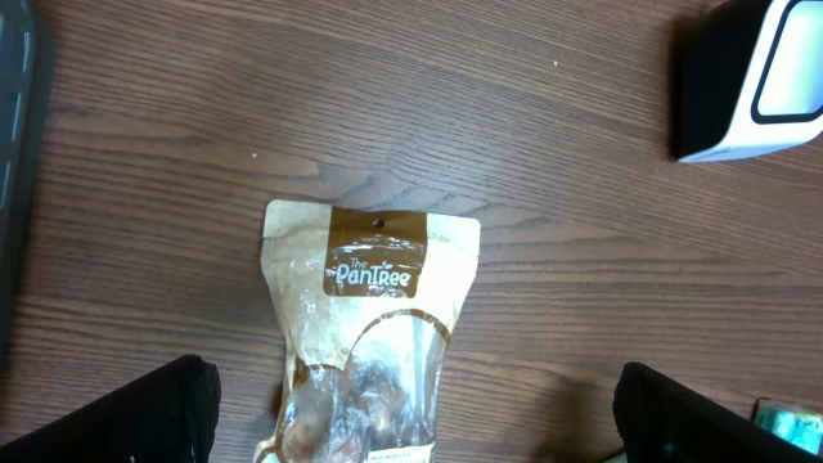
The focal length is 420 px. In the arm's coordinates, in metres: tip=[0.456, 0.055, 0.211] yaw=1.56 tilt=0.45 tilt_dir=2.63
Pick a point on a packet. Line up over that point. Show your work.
Packet: pixel (369, 270)
Where the gripper would land: (345, 263)
Offset right in the picture ≈ 0.016 m
Offset up in the picture ≈ -0.006 m
Picture right, in the arm's axes = (cos(yaw), sin(yaw)) = (cos(1.56), sin(1.56)) = (0.011, 1.000)
Picture up, in the arm's axes = (-sin(yaw), cos(yaw)) = (-1.000, 0.011)
Move = offset right × picture right + offset up × picture up = 0.016 × (0.011, 1.000) + (-0.006) × (-1.000, 0.011) = (0.006, 0.016) m
Goal = tip + move = (0.456, 0.055) + (0.006, 0.016) = (0.462, 0.071) m
Distance to move = √(0.006² + 0.016²) = 0.017 m
Lined up before moving (within 0.02 m)? 0.017 < 0.02, so yes
